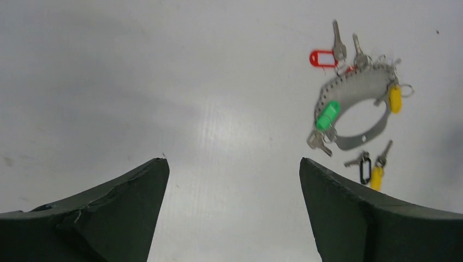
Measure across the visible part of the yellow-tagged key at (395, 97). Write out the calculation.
Real span ≈ 4.5 cm
Edges: (395, 85), (395, 113)
Span in pixels = 113 - 85 = 28 px
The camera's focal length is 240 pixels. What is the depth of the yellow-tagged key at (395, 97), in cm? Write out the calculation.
Distance = focal length × real span / span in pixels = 240 × 4.5 / 28 = 38.6 cm
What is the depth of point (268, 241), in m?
0.33
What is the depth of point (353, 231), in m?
0.08
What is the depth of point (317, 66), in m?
0.32
